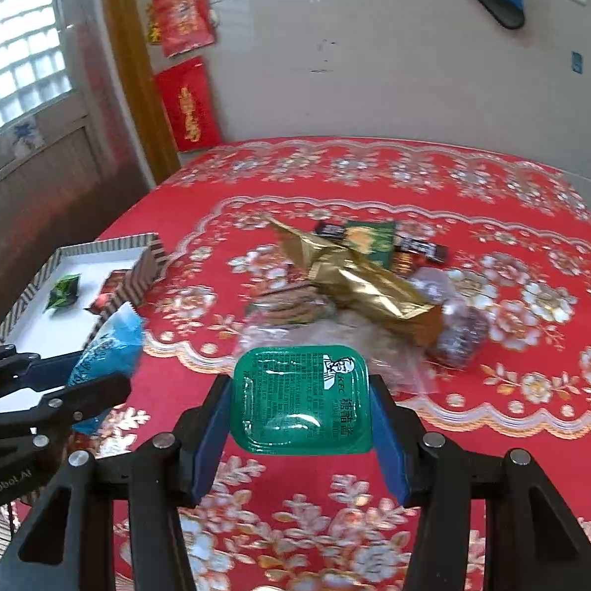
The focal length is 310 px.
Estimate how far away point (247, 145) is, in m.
0.64
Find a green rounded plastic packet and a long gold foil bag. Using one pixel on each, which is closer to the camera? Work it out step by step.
Green rounded plastic packet: pixel (297, 399), depth: about 10.8 cm
Long gold foil bag: pixel (363, 287), depth: about 20.9 cm
Compare the depths: 10.8 < 20.9
Answer: green rounded plastic packet
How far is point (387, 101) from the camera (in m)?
0.52
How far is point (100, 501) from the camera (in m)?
0.05
